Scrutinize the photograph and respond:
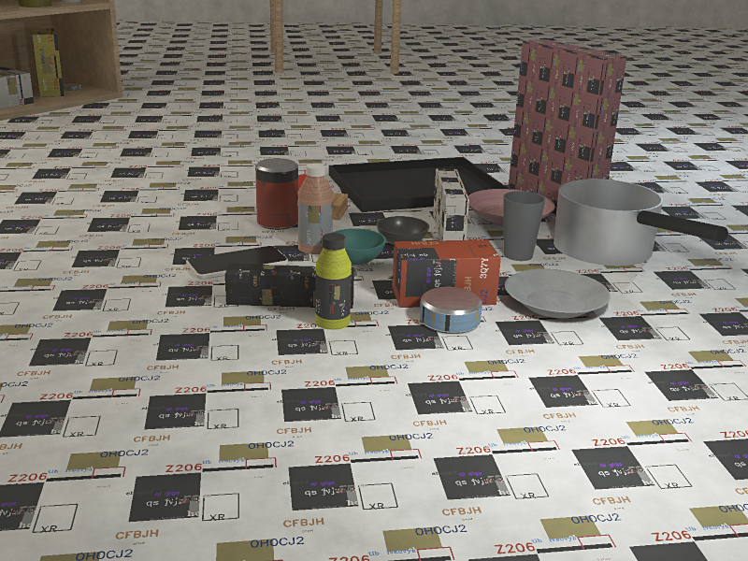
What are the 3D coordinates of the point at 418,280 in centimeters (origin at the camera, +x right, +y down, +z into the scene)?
(6.3, -0.1, 122.1)

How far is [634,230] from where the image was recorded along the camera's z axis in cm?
138.0

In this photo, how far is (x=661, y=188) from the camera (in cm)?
179.2

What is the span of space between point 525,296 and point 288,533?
603mm

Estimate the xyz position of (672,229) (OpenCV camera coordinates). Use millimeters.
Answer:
(452, -77, 1302)

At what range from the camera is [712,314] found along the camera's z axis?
4.094ft

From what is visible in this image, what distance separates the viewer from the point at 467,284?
4.050 feet

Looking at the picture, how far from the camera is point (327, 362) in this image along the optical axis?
1087mm

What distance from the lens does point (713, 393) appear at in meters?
1.047

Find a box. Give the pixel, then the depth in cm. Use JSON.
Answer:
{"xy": [564, 116], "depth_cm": 155.1}

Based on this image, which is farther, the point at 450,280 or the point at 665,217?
the point at 665,217

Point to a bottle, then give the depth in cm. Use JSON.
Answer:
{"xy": [333, 283], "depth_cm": 113.9}

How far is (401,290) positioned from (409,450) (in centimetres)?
34.7

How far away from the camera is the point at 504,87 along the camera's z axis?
8.839 feet

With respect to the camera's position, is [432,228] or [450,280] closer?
[450,280]

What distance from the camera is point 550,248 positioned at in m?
1.465

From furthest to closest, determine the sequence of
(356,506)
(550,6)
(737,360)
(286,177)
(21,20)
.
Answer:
(550,6) > (21,20) > (286,177) > (737,360) > (356,506)

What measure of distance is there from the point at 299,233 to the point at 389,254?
15.1 cm

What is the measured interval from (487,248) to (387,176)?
587mm
